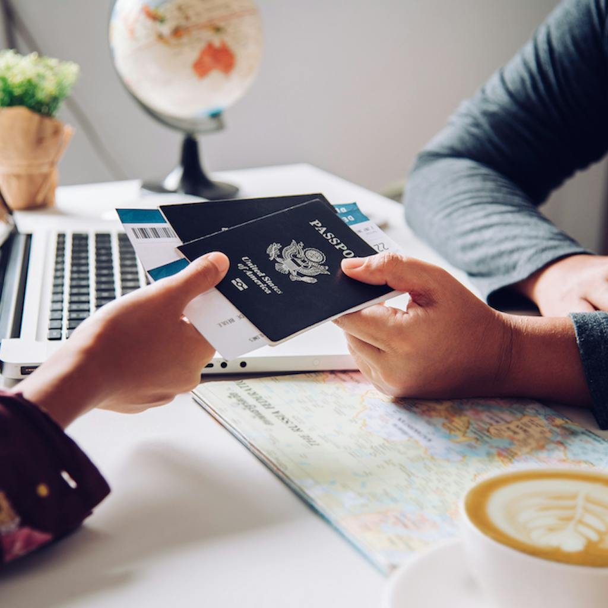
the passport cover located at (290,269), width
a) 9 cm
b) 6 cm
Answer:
a)
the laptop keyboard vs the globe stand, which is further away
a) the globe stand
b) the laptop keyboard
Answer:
a)
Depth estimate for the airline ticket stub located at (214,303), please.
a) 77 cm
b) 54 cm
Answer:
a)
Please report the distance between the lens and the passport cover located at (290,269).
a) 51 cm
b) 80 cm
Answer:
b)
